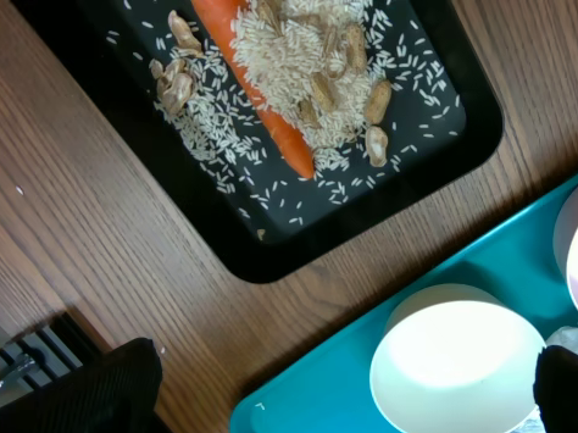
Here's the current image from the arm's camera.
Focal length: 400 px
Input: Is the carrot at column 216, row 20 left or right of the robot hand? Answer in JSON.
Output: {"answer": "left"}
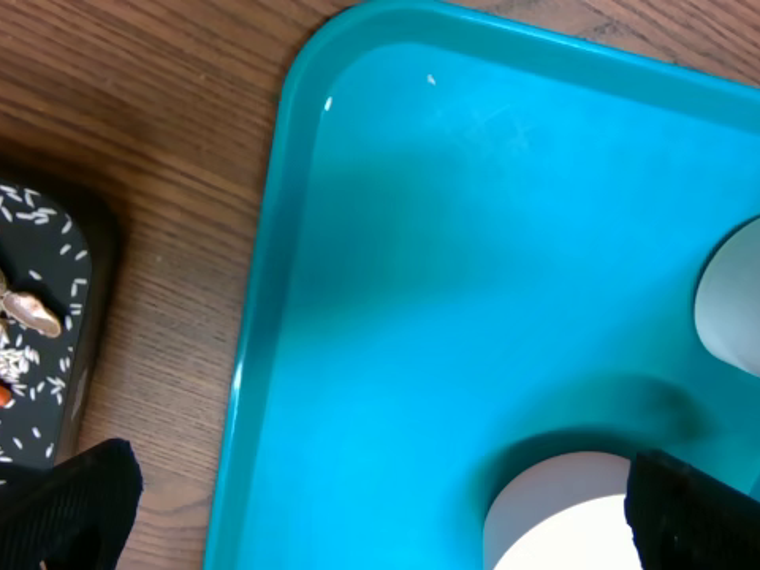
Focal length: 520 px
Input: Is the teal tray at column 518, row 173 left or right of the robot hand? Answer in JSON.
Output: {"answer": "right"}
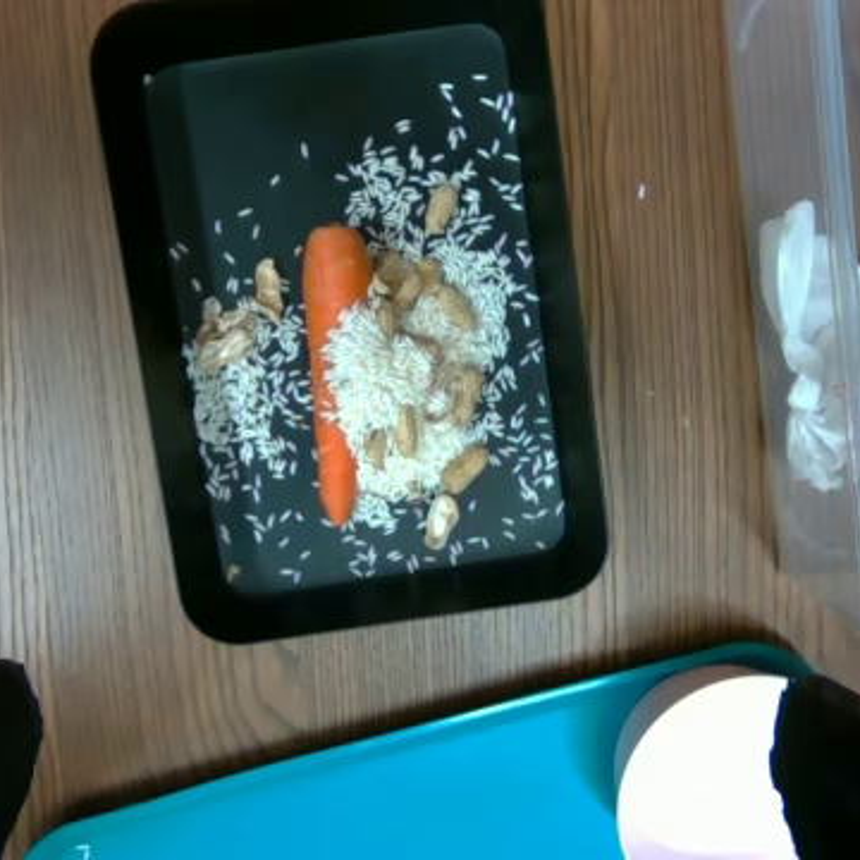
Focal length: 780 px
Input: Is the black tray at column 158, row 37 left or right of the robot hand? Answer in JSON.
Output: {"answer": "left"}
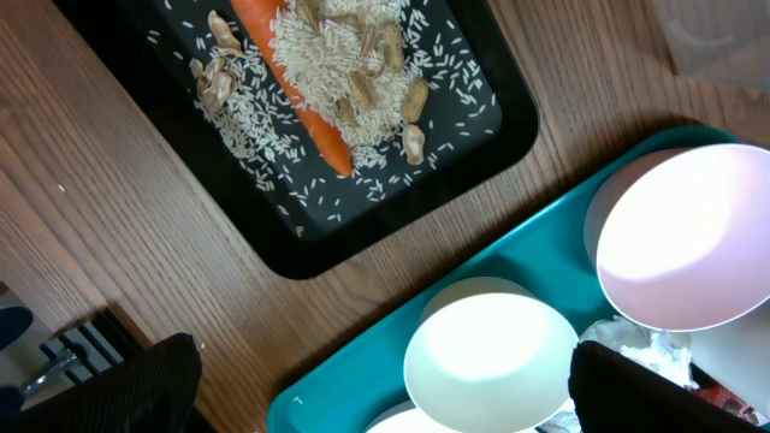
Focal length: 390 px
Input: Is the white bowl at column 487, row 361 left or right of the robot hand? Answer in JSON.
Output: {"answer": "right"}
